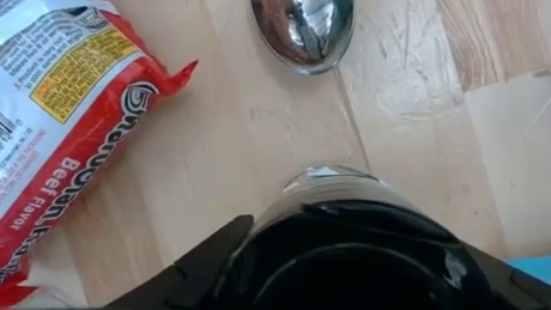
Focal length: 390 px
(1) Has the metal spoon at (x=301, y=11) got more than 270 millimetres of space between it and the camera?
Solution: no
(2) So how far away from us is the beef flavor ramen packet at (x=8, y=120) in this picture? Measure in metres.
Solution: 0.131
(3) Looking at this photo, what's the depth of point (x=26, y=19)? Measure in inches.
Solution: 5.3
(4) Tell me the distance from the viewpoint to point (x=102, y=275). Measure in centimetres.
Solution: 17.2
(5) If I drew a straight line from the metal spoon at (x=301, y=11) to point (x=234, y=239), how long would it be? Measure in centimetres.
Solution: 8.6
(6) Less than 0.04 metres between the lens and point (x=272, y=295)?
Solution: no
